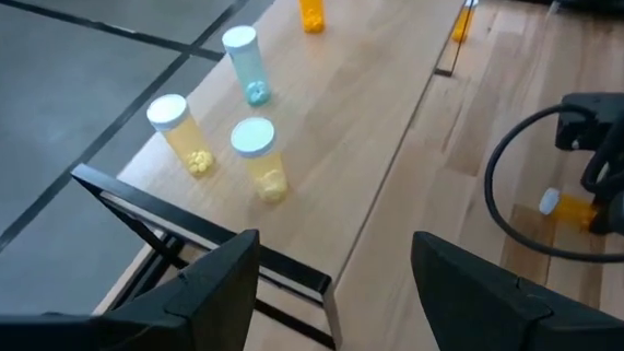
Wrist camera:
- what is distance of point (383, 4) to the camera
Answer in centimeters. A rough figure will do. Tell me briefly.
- Point (383, 4) appears at a camera distance of 38 cm.
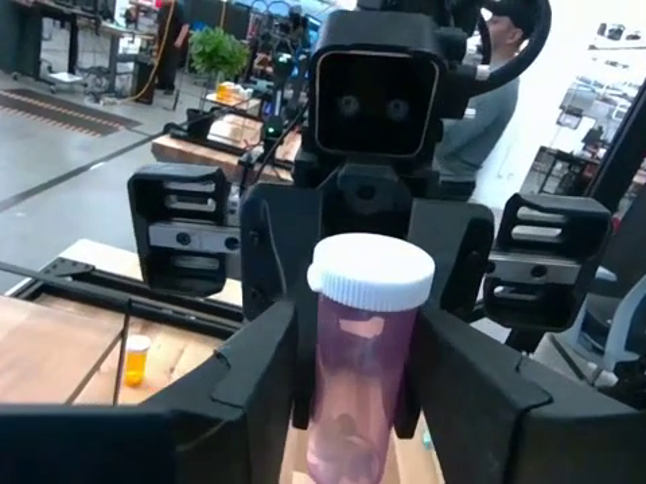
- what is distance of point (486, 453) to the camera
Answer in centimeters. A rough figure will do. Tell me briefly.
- Point (486, 453) appears at a camera distance of 7 cm.
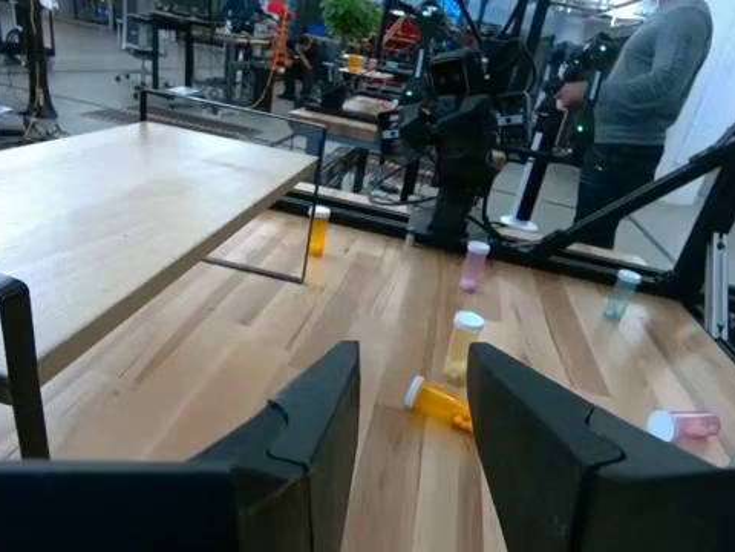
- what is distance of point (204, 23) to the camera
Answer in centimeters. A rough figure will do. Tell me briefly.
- Point (204, 23) appears at a camera distance of 438 cm.
